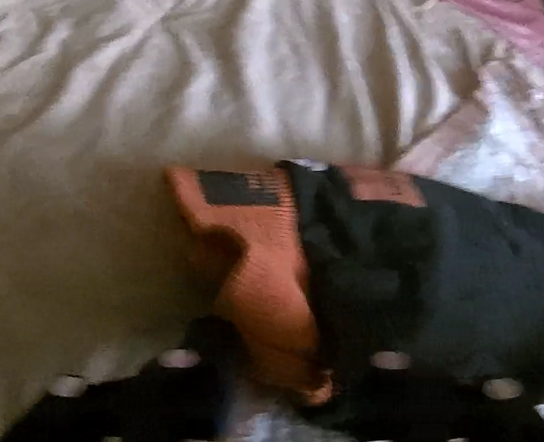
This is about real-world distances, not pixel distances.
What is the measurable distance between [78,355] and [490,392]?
0.116 metres

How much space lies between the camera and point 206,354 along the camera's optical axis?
0.082m

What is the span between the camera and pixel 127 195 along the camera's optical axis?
134mm

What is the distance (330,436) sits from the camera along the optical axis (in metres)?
0.110

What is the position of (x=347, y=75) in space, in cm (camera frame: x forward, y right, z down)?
(23.4, 5.1, -9.9)

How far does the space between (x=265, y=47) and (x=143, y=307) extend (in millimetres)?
181

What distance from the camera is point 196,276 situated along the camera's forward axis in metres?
0.129

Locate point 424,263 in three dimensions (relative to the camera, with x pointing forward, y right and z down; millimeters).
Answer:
(150, 67, 19)

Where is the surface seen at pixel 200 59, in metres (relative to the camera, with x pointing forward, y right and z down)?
(0.193, -0.042, -0.092)

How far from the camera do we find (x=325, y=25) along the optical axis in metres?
0.270

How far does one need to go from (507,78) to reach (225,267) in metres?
0.471

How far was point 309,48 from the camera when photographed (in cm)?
24.0

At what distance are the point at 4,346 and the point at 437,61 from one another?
0.404m

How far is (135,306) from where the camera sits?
0.379 ft

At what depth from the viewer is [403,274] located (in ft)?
0.470

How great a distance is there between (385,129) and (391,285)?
114 millimetres

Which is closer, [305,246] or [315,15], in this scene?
[305,246]

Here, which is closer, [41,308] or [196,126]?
[41,308]

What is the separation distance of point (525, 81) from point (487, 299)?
426 millimetres

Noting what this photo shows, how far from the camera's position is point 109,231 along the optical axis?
0.125 m

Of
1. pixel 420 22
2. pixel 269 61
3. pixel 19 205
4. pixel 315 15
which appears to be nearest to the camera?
pixel 19 205

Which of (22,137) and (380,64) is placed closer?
(22,137)

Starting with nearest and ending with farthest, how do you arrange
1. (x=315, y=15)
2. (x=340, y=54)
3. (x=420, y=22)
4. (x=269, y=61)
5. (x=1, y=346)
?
1. (x=1, y=346)
2. (x=269, y=61)
3. (x=340, y=54)
4. (x=315, y=15)
5. (x=420, y=22)
